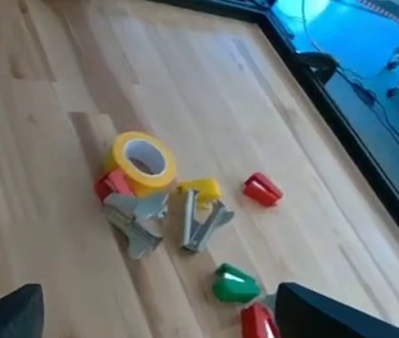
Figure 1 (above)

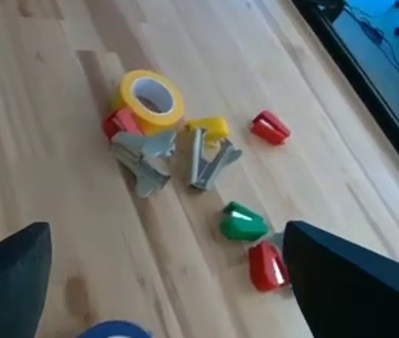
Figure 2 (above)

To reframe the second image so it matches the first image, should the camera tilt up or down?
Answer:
up
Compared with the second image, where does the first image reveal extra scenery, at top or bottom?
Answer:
top
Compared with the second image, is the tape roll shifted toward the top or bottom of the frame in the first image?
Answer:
bottom
